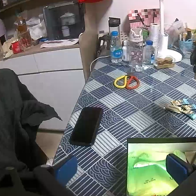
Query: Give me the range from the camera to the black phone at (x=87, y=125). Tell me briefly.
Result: Depth: 512 millimetres.
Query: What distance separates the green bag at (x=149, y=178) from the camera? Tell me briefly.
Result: 271 millimetres or so.
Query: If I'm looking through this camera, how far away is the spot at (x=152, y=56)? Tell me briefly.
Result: About 742 millimetres from the camera.
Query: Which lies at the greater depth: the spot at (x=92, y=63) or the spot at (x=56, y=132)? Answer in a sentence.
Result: The spot at (x=56, y=132) is the more distant one.
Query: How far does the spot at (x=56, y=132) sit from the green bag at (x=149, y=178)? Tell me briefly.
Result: Somewhere around 1227 millimetres.
